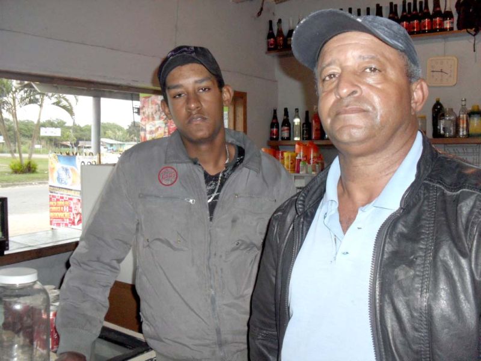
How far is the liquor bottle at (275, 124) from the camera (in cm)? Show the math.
Endpoints: (274, 108), (274, 140)
Physical size: about 29.7 cm
Size in pixels = 140 - 108 = 32 px
Focal length: about 490 px
Distance = focal length * physical size / size in pixels = 490 * 29.7 / 32 = 454.8 cm
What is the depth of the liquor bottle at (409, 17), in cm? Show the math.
Endpoints: (409, 1), (410, 33)
Physical size: about 27.2 cm
Size in pixels = sqrt((410 - 409)^2 + (33 - 1)^2) = 32 px
Distance = focal length * physical size / size in pixels = 490 * 27.2 / 32 = 416.5 cm
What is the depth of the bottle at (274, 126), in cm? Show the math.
Endpoints: (274, 108), (274, 140)
Physical size: about 29.7 cm
Size in pixels = 140 - 108 = 32 px
Distance = focal length * physical size / size in pixels = 490 * 29.7 / 32 = 454.8 cm
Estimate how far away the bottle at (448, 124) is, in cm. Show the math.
Endpoints: (447, 107), (447, 137)
Physical size: about 24.2 cm
Size in pixels = 137 - 107 = 30 px
Distance = focal length * physical size / size in pixels = 490 * 24.2 / 30 = 395.3 cm
